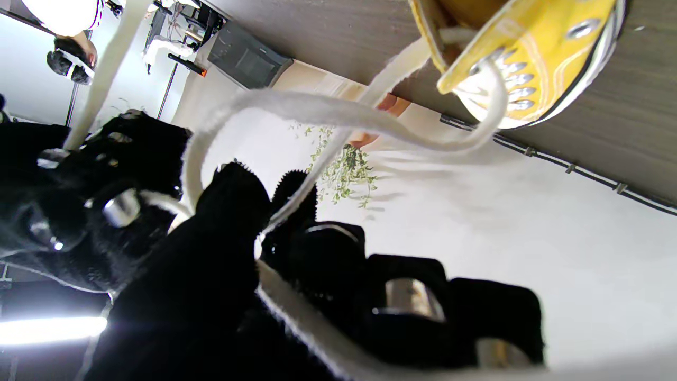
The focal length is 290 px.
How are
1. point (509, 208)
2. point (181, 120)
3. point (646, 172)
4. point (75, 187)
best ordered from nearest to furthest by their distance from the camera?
1. point (75, 187)
2. point (646, 172)
3. point (509, 208)
4. point (181, 120)

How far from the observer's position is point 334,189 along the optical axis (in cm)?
51.4

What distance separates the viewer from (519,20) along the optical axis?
7.8cm

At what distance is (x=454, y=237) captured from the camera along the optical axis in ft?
1.286

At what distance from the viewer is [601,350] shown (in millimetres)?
289

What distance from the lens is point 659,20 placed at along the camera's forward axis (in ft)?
0.356

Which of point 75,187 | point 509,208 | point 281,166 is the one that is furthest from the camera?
point 281,166

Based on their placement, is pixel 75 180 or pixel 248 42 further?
pixel 248 42

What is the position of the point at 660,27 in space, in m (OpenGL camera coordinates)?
(0.132, 0.071, -0.111)

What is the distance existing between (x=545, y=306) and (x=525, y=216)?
0.105 meters

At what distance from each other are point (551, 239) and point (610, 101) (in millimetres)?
206

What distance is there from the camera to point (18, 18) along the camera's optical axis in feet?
7.940

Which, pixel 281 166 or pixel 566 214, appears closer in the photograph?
pixel 566 214

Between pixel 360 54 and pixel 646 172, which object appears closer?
pixel 646 172

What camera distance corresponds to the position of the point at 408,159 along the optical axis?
45.6 cm

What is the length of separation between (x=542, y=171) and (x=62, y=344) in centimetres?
294.3

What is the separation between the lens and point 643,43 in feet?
0.402

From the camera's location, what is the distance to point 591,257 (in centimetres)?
31.0

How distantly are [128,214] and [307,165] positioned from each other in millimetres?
458

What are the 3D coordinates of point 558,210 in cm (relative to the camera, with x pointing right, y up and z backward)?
(27.1, -0.5, -33.6)

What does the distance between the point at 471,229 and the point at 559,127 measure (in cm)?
16.2

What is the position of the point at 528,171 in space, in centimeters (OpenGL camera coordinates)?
(25.5, 4.4, -36.5)

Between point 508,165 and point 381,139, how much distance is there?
0.193 m
